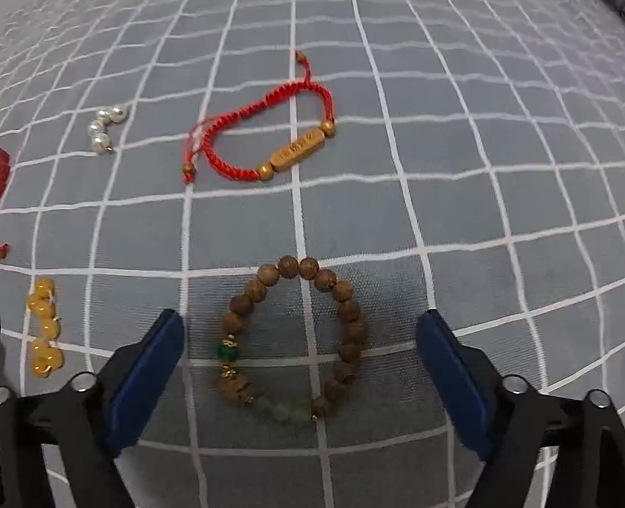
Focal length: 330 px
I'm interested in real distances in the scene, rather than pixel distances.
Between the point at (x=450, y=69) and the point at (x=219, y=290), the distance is 19.0 cm.
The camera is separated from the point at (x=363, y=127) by 15.8 cm.
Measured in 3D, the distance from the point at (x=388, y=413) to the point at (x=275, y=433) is 4.2 cm.
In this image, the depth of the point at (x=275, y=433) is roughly 11.2 cm.
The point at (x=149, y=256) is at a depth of 13.4 cm.
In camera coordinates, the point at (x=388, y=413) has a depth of 11.4 cm.
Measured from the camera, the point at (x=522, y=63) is 18.9 cm away.
